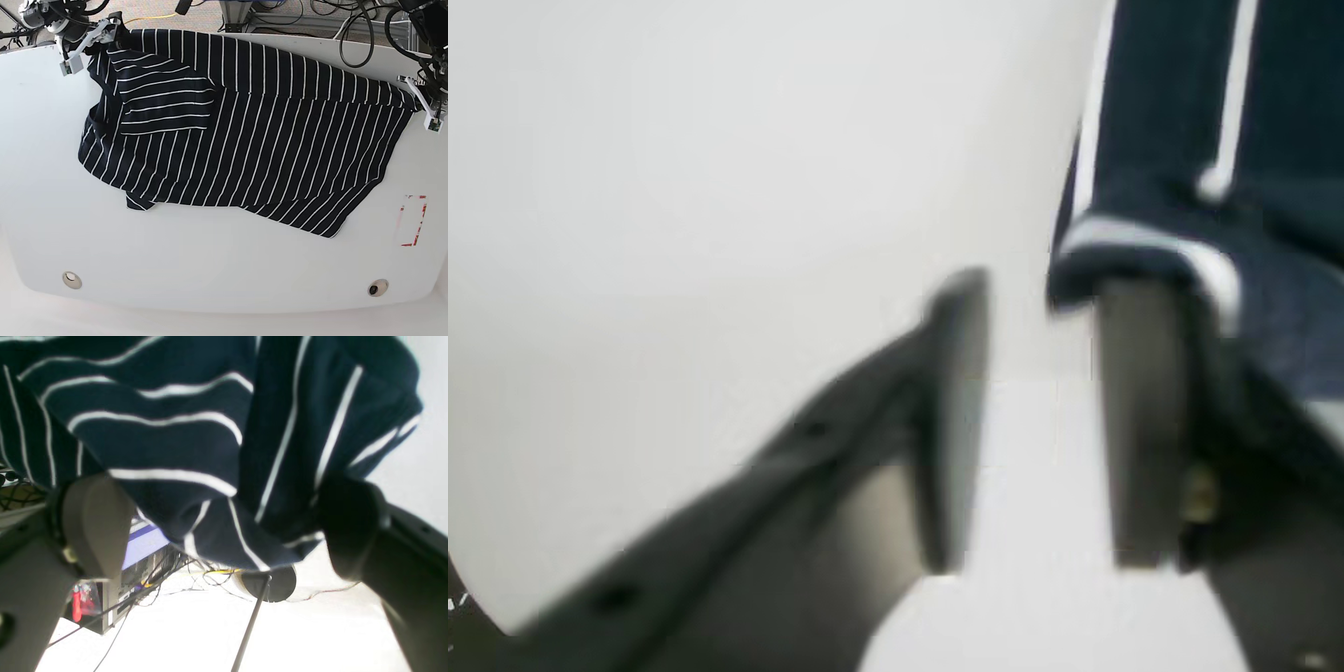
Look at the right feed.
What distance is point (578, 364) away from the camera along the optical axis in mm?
247

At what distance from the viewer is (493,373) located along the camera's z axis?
263 millimetres

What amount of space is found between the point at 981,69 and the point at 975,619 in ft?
0.47

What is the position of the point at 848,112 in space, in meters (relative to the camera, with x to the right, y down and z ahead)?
(-0.010, -0.055, 0.186)

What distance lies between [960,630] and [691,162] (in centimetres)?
14.7

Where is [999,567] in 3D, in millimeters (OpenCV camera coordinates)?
(28, 62, 190)

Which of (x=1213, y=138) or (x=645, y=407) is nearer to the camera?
(x=1213, y=138)

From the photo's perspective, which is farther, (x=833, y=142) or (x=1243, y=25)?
(x=833, y=142)

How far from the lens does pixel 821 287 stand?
200 millimetres

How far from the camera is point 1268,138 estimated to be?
5.14 inches

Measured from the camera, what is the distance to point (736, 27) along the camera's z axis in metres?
0.20

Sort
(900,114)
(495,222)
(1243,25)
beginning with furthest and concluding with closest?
(495,222)
(900,114)
(1243,25)

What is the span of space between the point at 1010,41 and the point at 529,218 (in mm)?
158

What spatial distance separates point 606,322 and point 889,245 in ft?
0.32

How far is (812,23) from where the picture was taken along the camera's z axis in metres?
0.19

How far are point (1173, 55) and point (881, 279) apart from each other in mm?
89

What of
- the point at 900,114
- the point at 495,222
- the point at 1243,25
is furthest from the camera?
the point at 495,222

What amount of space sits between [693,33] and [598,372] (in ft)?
0.34

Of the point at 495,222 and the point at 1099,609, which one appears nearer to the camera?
the point at 1099,609

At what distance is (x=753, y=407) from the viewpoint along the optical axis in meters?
0.22

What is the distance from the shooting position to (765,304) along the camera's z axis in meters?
0.21

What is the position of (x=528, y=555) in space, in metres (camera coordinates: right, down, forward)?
(-0.119, 0.074, 0.272)

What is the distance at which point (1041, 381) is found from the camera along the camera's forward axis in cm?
17.3
